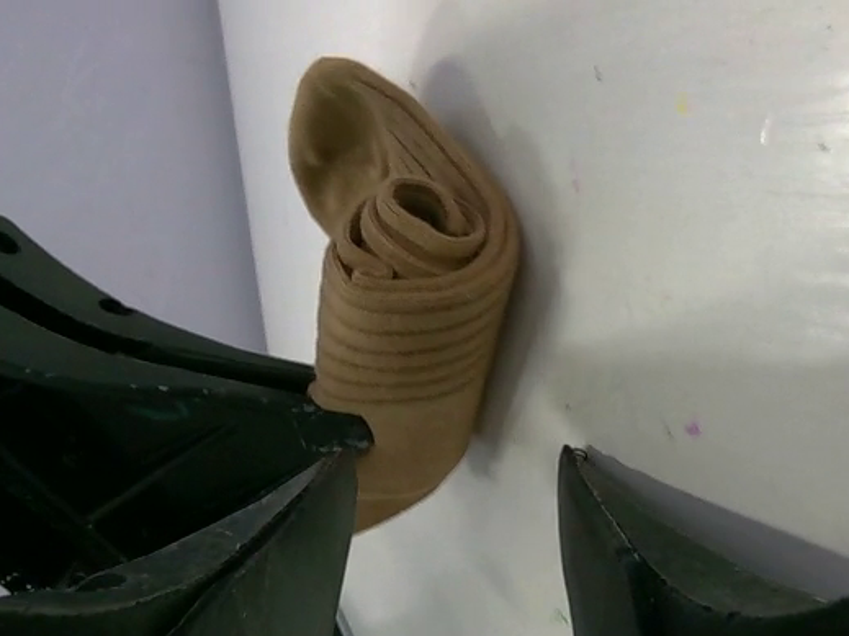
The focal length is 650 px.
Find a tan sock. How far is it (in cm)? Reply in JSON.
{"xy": [419, 224], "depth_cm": 14.9}
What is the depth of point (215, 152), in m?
0.659
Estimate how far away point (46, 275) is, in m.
0.180
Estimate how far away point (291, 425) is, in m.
0.177
